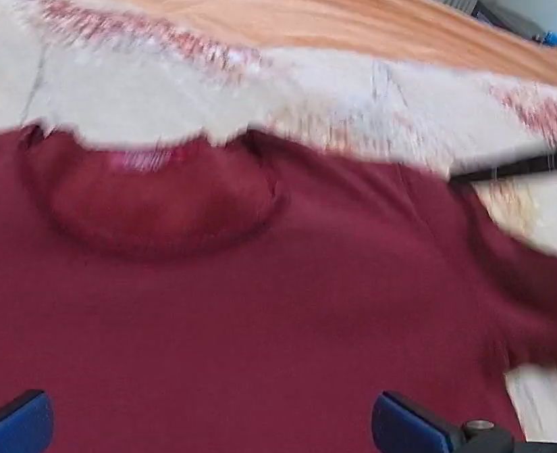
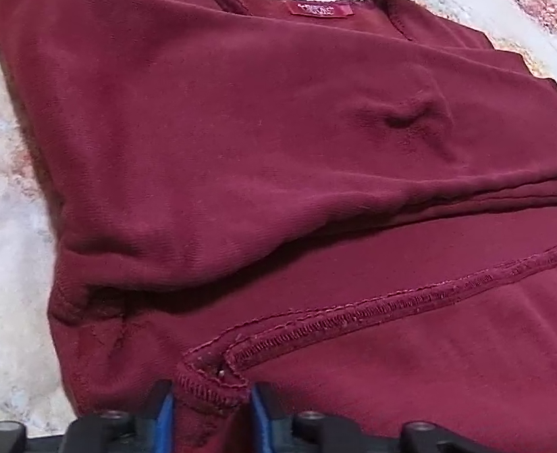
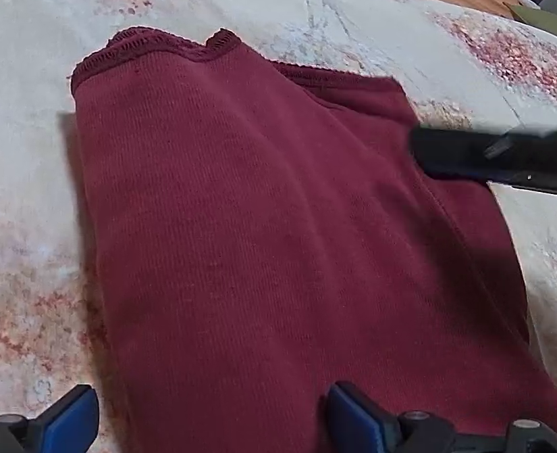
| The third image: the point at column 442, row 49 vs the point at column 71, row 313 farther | point at column 442, row 49 |
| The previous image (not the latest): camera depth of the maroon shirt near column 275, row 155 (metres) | 0.222 |
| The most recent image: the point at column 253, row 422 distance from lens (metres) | 0.130 |
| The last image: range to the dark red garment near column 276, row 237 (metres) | 0.165 |
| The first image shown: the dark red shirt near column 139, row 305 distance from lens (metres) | 0.243 |
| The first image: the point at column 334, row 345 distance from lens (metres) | 0.266 |
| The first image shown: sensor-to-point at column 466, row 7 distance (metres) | 2.361 |
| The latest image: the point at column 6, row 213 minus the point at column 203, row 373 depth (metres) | 0.039 |
